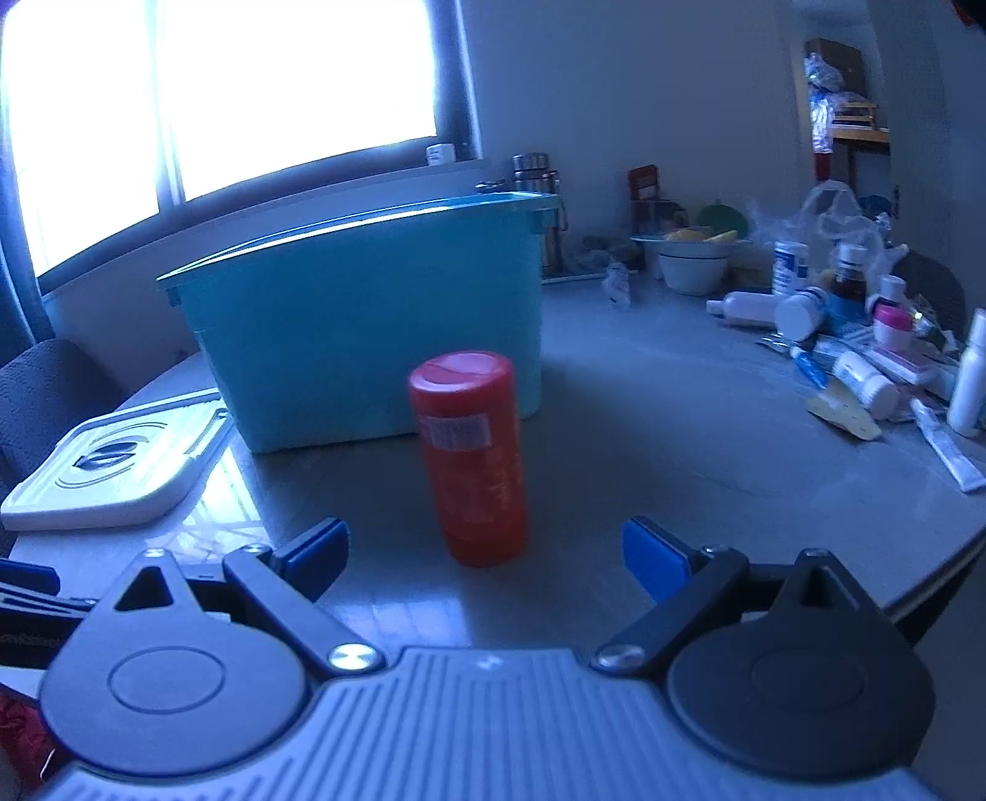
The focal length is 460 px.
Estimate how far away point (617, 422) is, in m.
0.346
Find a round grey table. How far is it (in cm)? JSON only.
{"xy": [647, 432], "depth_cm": 32.9}
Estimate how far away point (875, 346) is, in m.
0.333
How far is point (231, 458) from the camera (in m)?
0.365
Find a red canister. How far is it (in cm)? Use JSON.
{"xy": [472, 456], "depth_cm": 20.0}
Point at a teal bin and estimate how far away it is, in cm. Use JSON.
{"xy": [364, 321], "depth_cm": 30.1}
